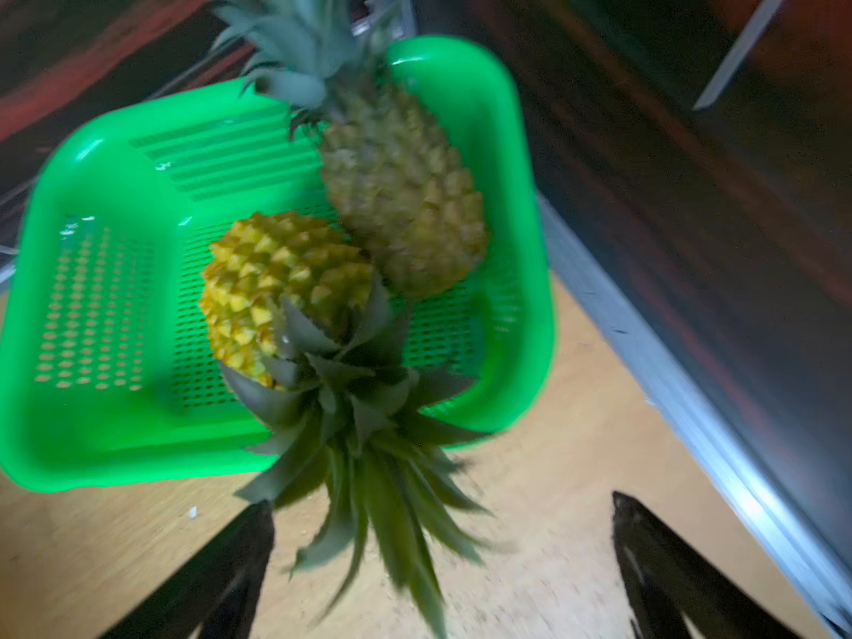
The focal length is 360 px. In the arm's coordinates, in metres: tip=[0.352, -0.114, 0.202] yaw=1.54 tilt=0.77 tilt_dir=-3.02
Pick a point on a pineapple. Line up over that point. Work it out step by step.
Pineapple: at (407, 201)
Spot straight below the gripper: (477, 464)
Gap right in the picture: about -0.036 m
Gap up in the picture: about 0.150 m
Picture right, in the arm's axes = (cos(yaw), sin(yaw)) = (cos(1.54), sin(1.54)) = (0.031, 1.000)
Picture up, in the arm's axes = (-sin(yaw), cos(yaw)) = (-1.000, 0.031)
Move = gap right * picture right + gap up * picture up = -0.036 * (0.031, 1.000) + 0.150 * (-1.000, 0.031) = (-0.151, -0.031) m
Goal = tip + move = (0.352, -0.114) + (-0.151, -0.031) = (0.201, -0.145) m
Distance to move = sqrt((-0.151)^2 + (-0.031)^2) = 0.154 m
Lined up to begin with (within 0.02 m)? 0.154 >= 0.02, so no
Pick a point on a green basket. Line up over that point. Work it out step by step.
Green basket: at (112, 407)
Spot straight below the gripper: (477, 464)
Gap right in the picture: about -0.292 m
Gap up in the picture: about 0.038 m
Picture right, in the arm's axes = (cos(yaw), sin(yaw)) = (cos(1.54), sin(1.54)) = (0.031, 1.000)
Picture up, in the arm's axes = (-sin(yaw), cos(yaw)) = (-1.000, 0.031)
Move = gap right * picture right + gap up * picture up = -0.292 * (0.031, 1.000) + 0.038 * (-1.000, 0.031) = (-0.047, -0.291) m
Goal = tip + move = (0.352, -0.114) + (-0.047, -0.291) = (0.305, -0.405) m
Distance to move = sqrt((-0.047)^2 + (-0.291)^2) = 0.295 m
Lined up to begin with (within 0.02 m)? 0.295 >= 0.02, so no
